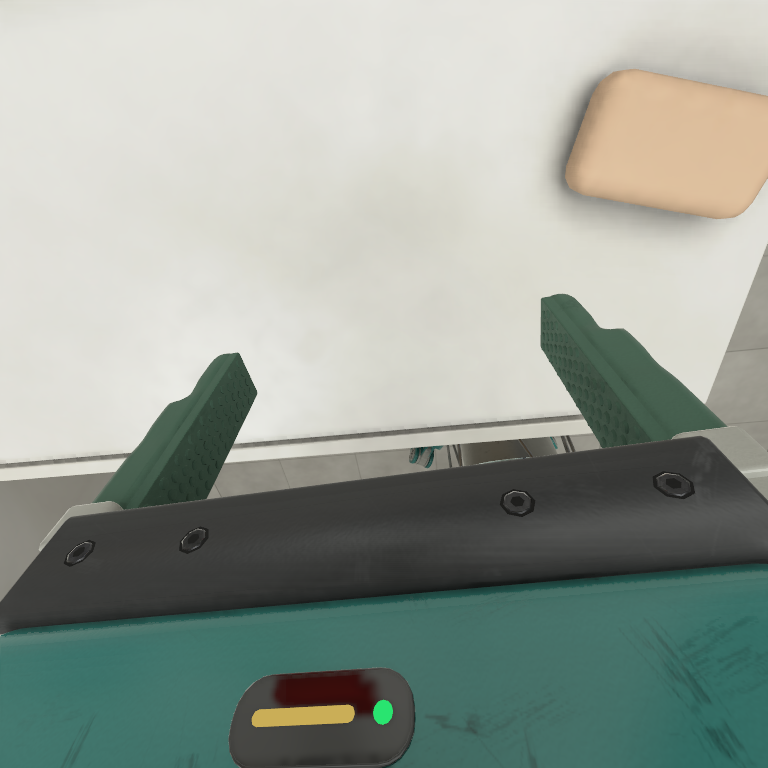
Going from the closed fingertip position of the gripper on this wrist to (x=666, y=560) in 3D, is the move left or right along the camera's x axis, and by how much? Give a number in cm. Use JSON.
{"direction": "right", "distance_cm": 3.2}

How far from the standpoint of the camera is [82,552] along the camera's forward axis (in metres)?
0.067

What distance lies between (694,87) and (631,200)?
0.149ft

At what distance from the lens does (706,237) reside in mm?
227

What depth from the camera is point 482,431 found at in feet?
0.998

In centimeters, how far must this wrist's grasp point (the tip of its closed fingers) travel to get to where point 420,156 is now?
11.9

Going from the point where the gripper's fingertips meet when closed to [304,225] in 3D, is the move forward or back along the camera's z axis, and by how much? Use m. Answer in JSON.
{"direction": "forward", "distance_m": 0.077}

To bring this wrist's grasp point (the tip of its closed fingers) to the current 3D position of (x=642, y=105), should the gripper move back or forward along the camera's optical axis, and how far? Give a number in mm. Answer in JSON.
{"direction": "forward", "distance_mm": 19}

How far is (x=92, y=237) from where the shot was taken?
0.235 m

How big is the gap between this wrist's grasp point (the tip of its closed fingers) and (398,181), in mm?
113

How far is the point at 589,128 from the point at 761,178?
83 millimetres

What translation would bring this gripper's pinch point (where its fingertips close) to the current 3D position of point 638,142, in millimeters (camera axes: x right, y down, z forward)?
(111, -93, 26)

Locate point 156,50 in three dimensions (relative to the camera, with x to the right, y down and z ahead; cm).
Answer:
(-10.5, -15.4, 18.7)

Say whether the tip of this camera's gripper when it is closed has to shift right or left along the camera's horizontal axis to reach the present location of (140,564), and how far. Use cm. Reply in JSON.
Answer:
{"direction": "left", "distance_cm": 3.9}

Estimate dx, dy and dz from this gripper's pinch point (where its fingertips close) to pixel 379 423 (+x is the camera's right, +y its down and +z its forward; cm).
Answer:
(-0.5, 4.3, 15.7)

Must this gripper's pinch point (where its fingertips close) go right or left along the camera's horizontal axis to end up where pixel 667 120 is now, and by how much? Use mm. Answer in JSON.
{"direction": "right", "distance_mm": 120}

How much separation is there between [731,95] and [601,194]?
5.7cm

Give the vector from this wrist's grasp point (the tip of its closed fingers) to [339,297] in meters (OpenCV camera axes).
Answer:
(-0.029, -0.041, 0.100)

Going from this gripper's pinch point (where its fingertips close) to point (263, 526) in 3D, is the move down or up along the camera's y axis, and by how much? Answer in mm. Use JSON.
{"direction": "down", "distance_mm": 36}

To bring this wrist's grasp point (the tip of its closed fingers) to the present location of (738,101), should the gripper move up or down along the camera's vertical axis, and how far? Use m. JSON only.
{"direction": "up", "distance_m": 0.106}
